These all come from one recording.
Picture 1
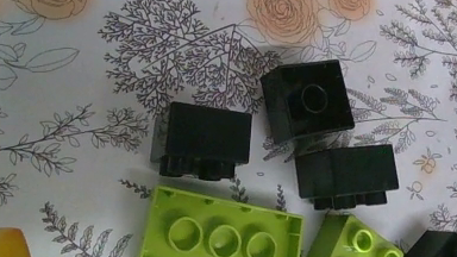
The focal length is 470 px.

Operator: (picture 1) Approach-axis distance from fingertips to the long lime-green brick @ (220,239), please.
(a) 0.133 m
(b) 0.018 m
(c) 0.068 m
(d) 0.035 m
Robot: (c) 0.068 m
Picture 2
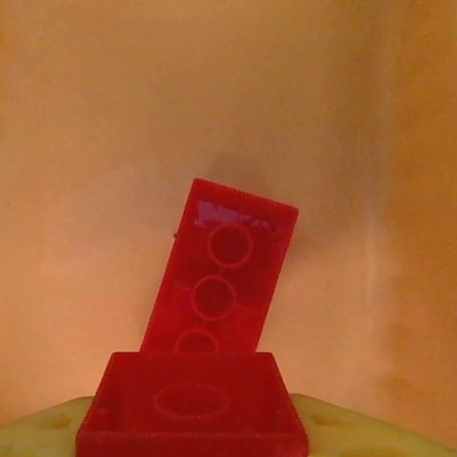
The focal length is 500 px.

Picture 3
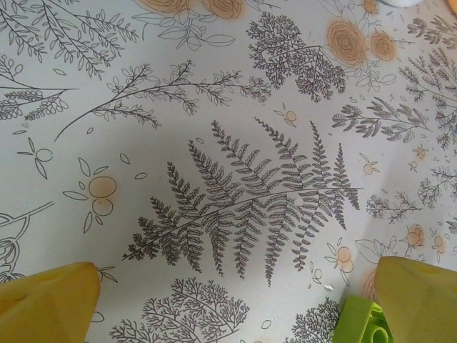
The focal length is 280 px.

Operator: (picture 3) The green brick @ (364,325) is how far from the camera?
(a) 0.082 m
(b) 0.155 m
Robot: (b) 0.155 m
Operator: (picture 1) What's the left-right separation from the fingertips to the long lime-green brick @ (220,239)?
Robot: 0.014 m left
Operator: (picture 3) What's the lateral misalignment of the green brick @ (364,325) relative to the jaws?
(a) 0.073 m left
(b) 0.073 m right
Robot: (b) 0.073 m right
